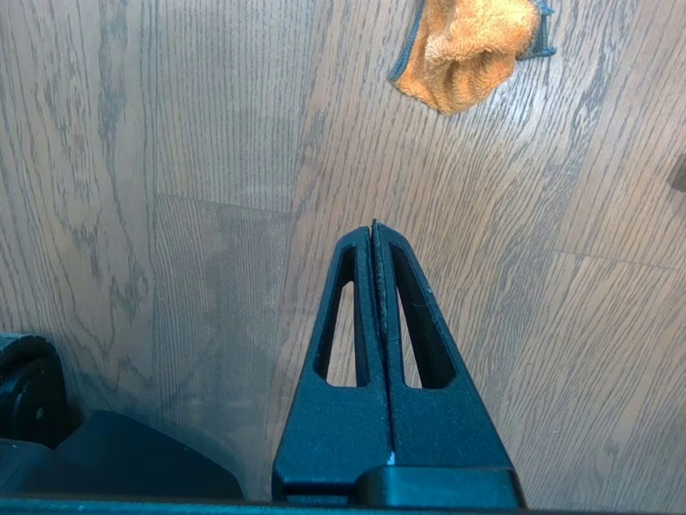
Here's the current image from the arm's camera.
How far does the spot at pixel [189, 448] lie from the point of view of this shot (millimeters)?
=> 491
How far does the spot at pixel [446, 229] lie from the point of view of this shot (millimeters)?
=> 436
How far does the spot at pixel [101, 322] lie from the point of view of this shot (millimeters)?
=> 476
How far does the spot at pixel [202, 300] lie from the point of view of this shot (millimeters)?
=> 465
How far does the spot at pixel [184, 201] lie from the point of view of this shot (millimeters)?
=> 428
